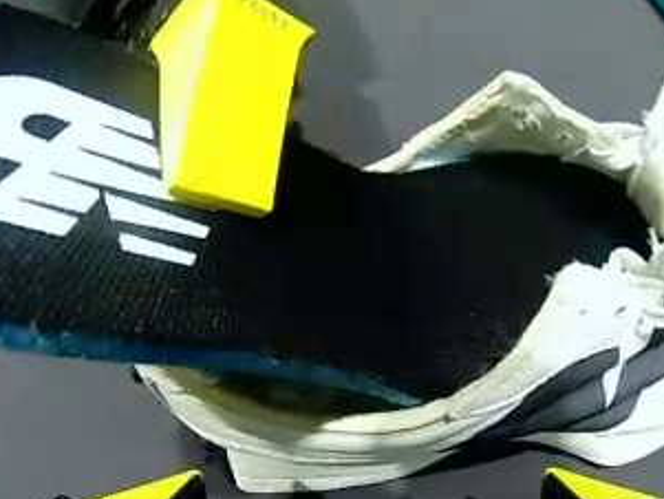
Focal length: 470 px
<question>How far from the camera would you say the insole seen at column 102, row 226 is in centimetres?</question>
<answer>~5.9 centimeters.</answer>
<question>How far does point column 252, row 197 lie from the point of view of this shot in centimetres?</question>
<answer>~7.8 centimeters.</answer>
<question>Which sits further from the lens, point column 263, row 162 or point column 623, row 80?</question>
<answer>Point column 623, row 80.</answer>
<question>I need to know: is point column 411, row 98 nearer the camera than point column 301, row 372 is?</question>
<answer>Nope.</answer>
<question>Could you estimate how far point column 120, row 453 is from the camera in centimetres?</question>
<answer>~19.0 centimeters.</answer>
